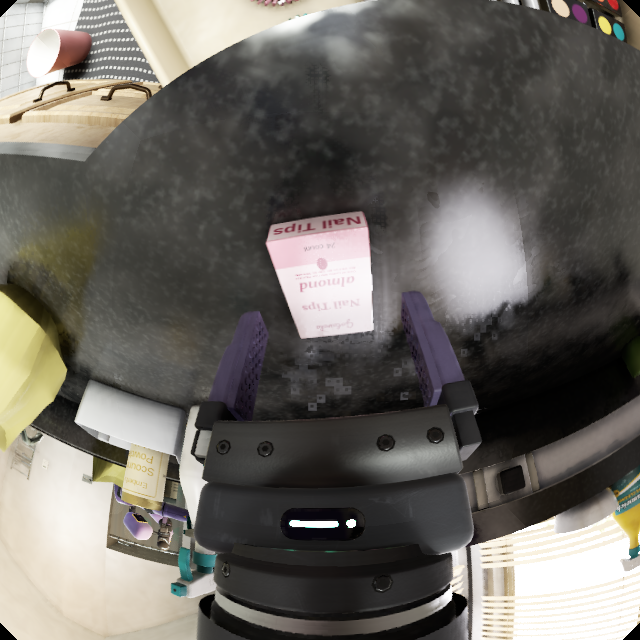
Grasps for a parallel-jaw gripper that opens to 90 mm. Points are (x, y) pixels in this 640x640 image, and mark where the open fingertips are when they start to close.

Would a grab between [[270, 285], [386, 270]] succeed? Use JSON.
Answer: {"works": true}

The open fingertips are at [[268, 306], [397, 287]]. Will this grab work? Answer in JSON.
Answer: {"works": true}

